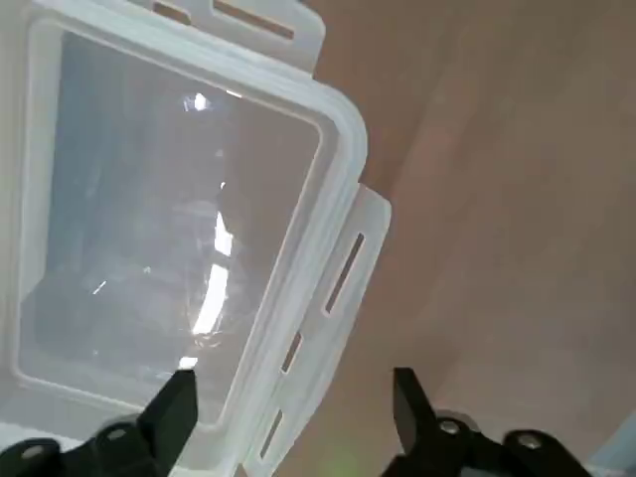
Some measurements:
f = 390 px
(1) How far in the gripper's pointing direction does the lid at [189, 166] lie beyond the fingertips? Answer in centimetres.
Solution: 11 cm.
(2) What translation, sideways and vertical only, points the jaws at the lid at [189, 166]? Answer in centimetres.
Solution: 8 cm left, 9 cm up.
